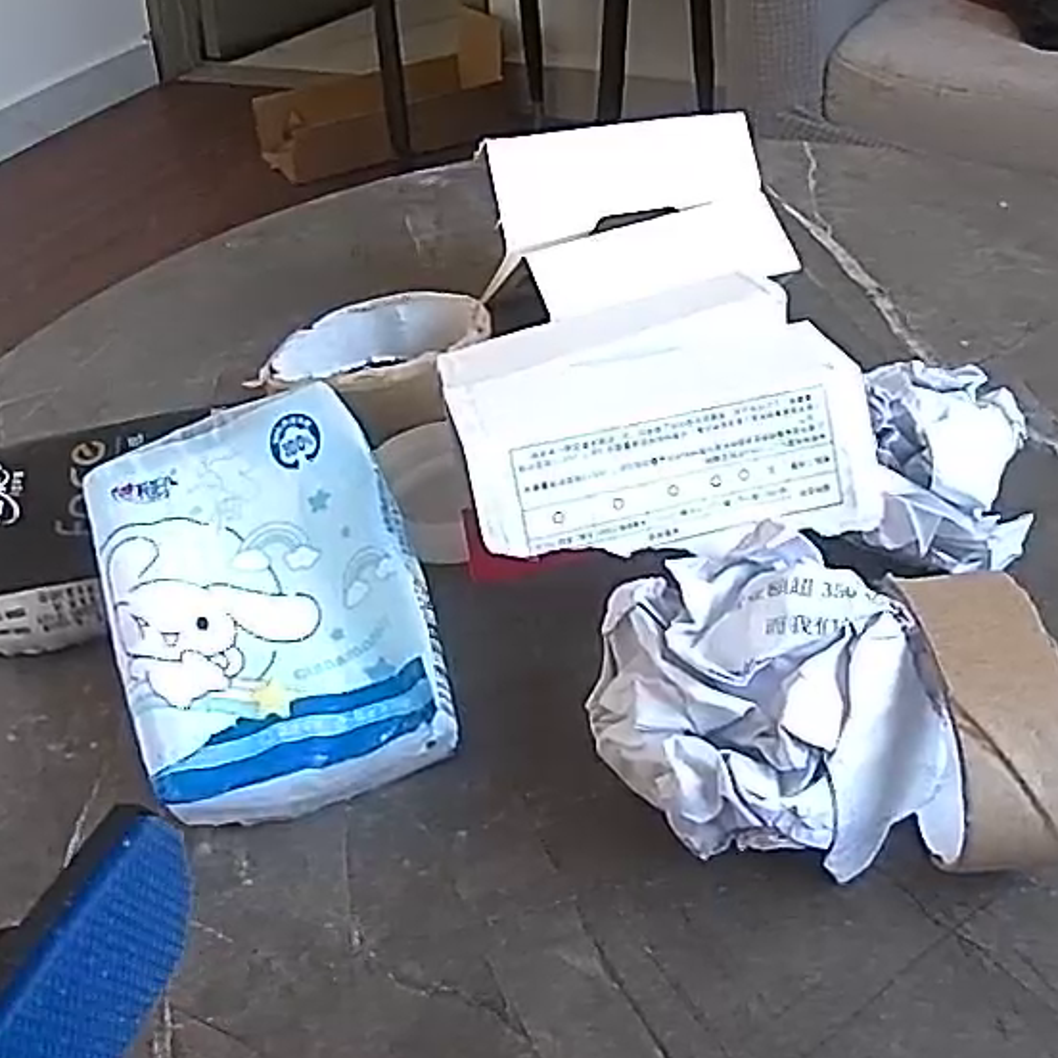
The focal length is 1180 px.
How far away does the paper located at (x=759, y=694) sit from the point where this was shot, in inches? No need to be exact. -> About 7 inches
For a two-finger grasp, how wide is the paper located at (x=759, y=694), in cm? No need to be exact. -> About 5 centimeters
